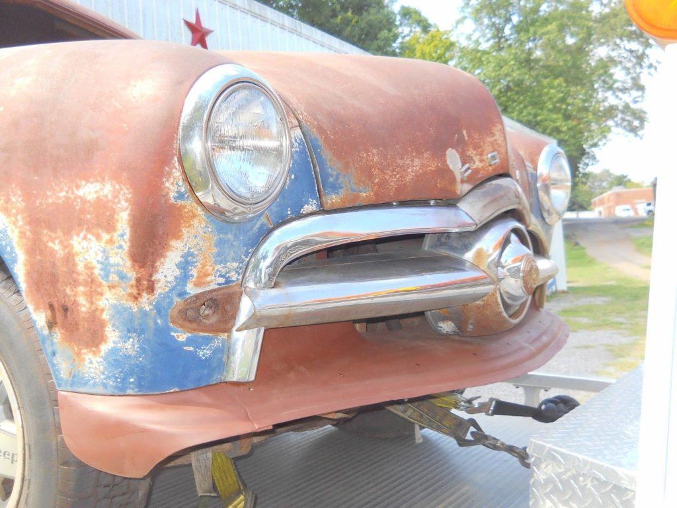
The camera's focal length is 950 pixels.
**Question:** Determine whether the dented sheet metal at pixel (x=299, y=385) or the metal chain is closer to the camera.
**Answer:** The dented sheet metal

